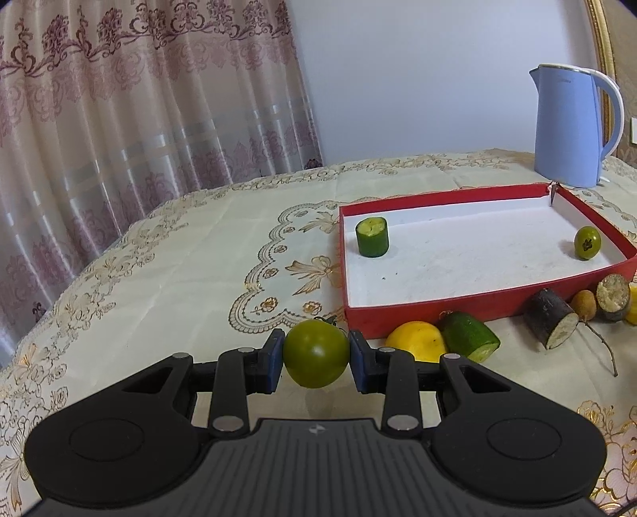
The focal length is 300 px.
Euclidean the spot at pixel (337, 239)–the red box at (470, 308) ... 19.9 cm
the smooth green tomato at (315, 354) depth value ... 12.5 cm
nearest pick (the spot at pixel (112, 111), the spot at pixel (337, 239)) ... the spot at pixel (337, 239)
